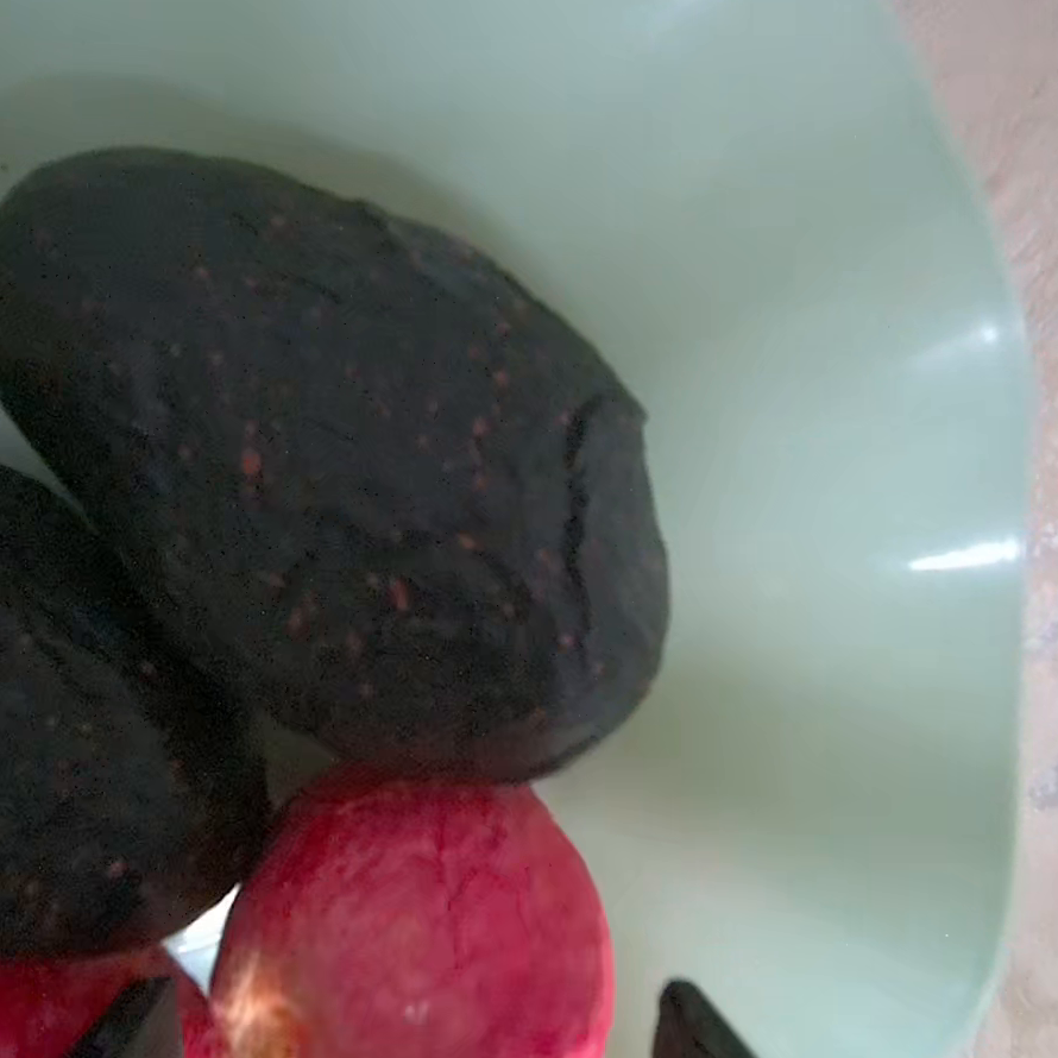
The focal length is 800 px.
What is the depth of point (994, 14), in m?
0.153
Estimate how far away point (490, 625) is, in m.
0.084
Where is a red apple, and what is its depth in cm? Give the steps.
Location: (417, 936)
Edge pixels: (214, 977), (611, 1012)
Apparent span = √((611 - 214)² + (1012 - 977)²) = 399 px
True span ≈ 5.1 cm
Depth = focal length × true span / apparent span = 800 × 5.1 / 399 = 10.2 cm
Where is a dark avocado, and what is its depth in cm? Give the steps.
Location: (338, 435)
Edge pixels: (19, 186), (633, 705)
Apparent span = √((633 - 19)² + (705 - 186)²) = 804 px
True span ≈ 8.9 cm
Depth = focal length × true span / apparent span = 800 × 8.9 / 804 = 8.9 cm
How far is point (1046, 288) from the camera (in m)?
0.168
